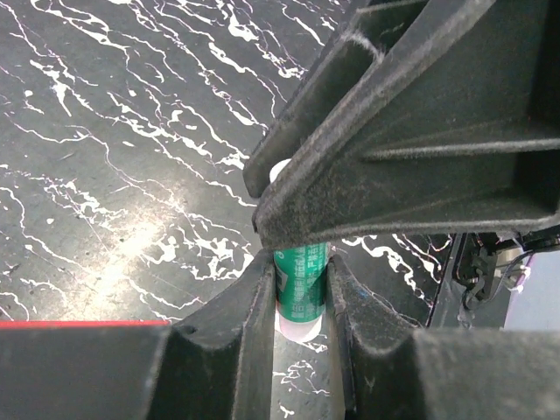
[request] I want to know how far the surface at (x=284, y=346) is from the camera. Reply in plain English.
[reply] Relative to the camera, the surface at (x=284, y=346) sits at a depth of 39.1cm.
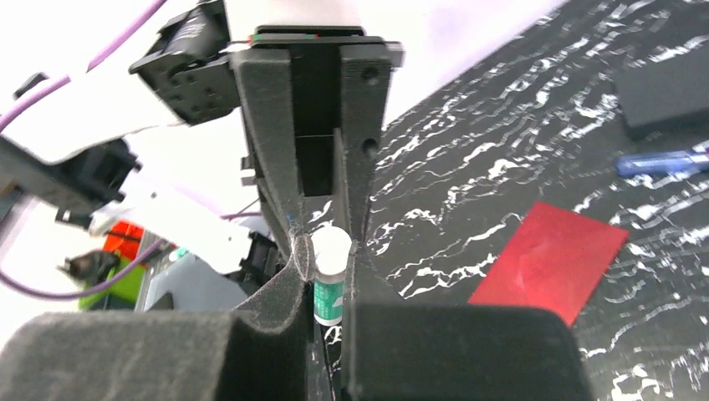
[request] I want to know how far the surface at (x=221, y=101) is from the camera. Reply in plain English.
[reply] Relative to the camera, the surface at (x=221, y=101) sits at a depth of 25.2cm.
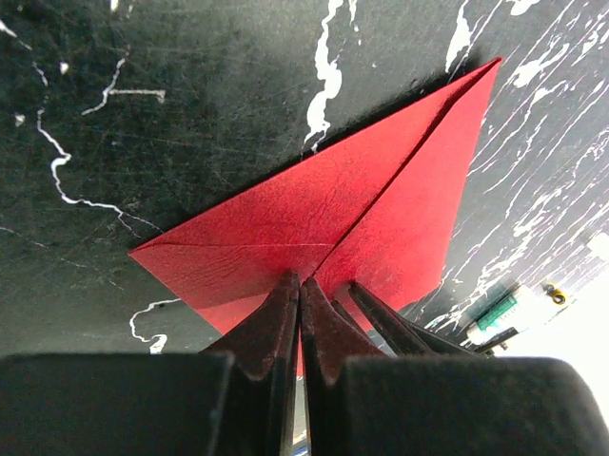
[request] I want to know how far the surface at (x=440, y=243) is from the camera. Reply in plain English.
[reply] Relative to the camera, the surface at (x=440, y=243) sits at a depth of 19.5cm.
